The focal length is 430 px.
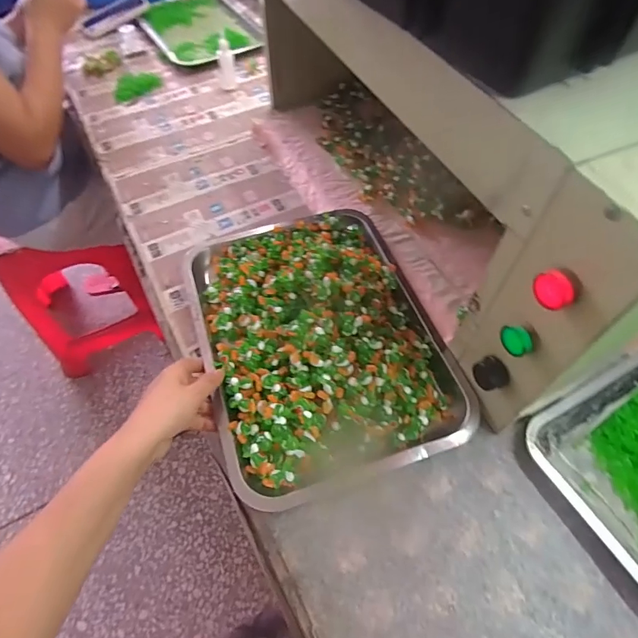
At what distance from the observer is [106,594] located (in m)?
1.01

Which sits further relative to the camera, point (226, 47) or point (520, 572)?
point (226, 47)

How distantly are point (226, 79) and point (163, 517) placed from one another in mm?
1017

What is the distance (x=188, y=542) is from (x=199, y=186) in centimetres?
85.9

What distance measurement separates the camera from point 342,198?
0.65 metres

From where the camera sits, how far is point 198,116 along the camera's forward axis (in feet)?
2.54

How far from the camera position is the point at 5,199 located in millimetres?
839

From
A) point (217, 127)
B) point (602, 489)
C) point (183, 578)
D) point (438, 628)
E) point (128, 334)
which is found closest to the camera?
point (438, 628)

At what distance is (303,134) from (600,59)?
19.38 inches

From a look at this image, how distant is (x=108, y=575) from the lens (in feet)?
3.40

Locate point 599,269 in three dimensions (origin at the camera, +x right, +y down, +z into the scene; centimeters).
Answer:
(17.7, -3.1, 27.3)

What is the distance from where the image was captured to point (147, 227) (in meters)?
0.63

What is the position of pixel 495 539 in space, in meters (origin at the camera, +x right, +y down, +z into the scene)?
(0.165, 0.206, 0.404)

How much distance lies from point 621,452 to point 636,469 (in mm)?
19

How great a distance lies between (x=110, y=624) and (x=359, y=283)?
1.02m

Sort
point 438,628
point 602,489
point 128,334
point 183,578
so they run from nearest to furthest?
point 438,628 < point 602,489 < point 183,578 < point 128,334

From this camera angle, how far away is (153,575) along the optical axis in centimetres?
103.3

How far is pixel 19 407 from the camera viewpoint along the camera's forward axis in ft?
4.13

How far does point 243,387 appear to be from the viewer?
18.17 inches

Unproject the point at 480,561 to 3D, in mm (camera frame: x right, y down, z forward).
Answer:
(148, 221, 395)

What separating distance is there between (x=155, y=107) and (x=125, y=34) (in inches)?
9.65

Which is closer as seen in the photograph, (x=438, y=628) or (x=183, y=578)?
(x=438, y=628)

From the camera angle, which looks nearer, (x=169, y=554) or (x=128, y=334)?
(x=169, y=554)
